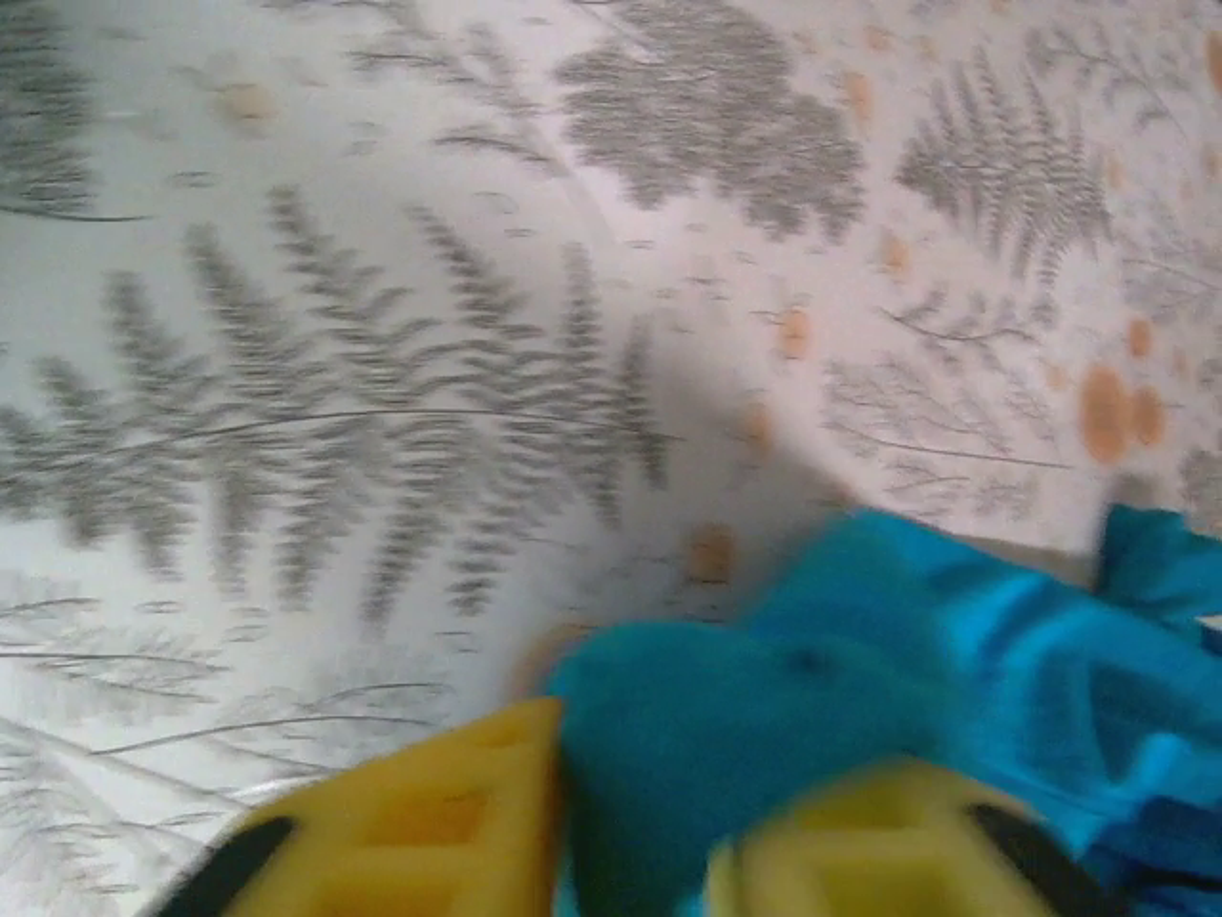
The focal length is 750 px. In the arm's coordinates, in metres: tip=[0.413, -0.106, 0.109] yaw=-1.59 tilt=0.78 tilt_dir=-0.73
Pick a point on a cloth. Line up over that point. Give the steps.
Cloth: at (753, 692)
Where the gripper would land: (414, 650)
Offset right in the image ≈ 0.006 m
Offset up in the image ≈ 0.006 m (measured in the arm's xy plane; from this camera angle, the point appears below the landing spot)
Image right, in the arm's axes = (cos(yaw), sin(yaw)) = (cos(-1.59), sin(-1.59)) = (-0.019, -1.000)
Image up, in the arm's axes = (-sin(yaw), cos(yaw)) = (1.000, -0.019)
Move = offset right · image right + offset up · image up = 0.006 · (-0.019, -1.000) + 0.006 · (1.000, -0.019) = (0.006, -0.006) m
New position = tip + move = (0.413, -0.106) + (0.006, -0.006) = (0.419, -0.112) m
Distance to move = √(0.006² + (-0.006)²) = 0.008 m
Lined up before moving (within 0.02 m)? 0.008 < 0.02, so yes
